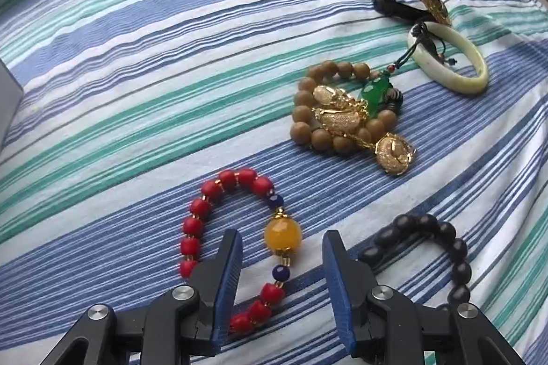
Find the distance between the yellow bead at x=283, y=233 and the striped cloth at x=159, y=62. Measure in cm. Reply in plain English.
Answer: Approximately 14.6 cm.
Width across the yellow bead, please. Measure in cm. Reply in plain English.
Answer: Maybe 1.7 cm.
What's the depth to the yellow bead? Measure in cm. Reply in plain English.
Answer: It's 12.2 cm away.
